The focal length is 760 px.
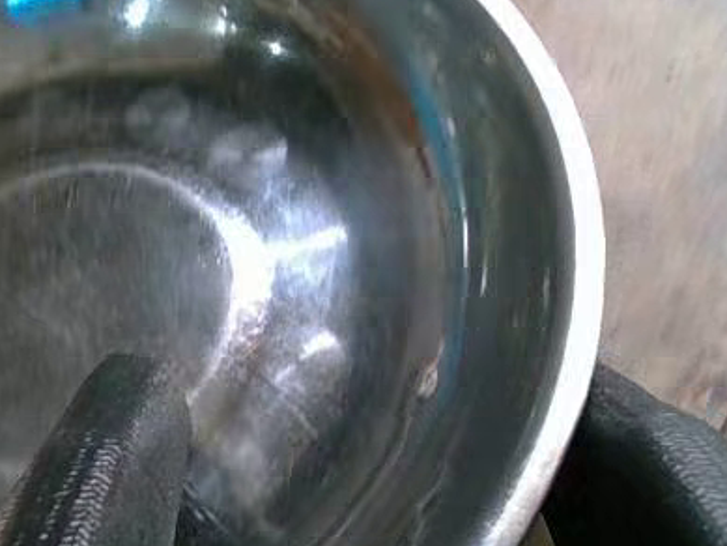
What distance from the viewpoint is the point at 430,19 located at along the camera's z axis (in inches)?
4.92

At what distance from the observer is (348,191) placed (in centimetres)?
13.7

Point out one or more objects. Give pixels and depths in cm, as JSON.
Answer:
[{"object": "dish", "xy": [66, 215], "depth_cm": 14.4}]

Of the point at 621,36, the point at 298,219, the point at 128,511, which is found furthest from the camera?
the point at 621,36

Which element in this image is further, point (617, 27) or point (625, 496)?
point (617, 27)

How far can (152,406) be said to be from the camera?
79 mm

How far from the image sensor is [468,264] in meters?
0.12

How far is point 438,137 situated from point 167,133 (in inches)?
2.25

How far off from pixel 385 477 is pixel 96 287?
6.6 centimetres

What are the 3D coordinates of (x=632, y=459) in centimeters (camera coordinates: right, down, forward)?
(2.6, 1.8, 7.5)

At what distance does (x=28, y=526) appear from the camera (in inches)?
2.35

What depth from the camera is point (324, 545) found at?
101 mm

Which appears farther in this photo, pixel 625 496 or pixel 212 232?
pixel 212 232

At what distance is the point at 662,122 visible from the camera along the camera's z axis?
151 mm

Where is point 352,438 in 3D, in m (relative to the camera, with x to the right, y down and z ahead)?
(-0.002, 0.025, 0.113)

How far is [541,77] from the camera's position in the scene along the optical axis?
0.11 m

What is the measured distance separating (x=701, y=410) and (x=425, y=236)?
0.160 ft

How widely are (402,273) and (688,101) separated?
0.232ft
